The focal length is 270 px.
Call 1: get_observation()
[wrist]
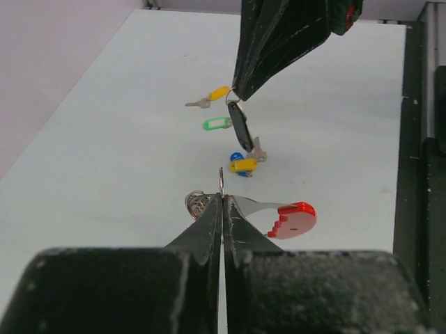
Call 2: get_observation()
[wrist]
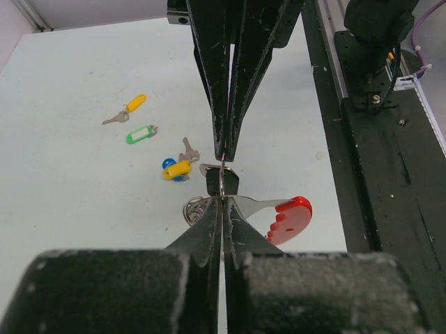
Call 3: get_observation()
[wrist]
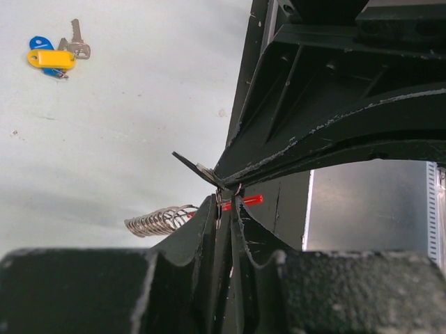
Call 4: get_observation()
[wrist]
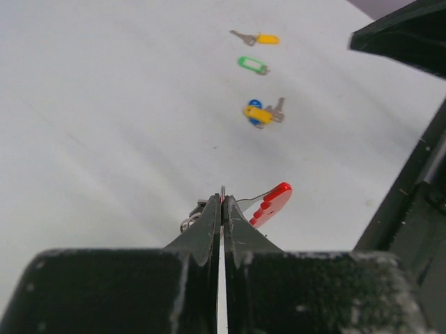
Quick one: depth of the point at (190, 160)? 16 in
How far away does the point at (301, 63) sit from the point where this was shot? 20 in
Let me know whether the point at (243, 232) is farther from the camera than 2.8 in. yep
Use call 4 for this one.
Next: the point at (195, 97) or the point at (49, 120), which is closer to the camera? the point at (49, 120)
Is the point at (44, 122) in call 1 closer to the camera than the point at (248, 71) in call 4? nope
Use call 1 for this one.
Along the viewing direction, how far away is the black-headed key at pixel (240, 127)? 9 in
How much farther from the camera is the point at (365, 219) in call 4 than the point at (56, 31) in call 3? 4 in
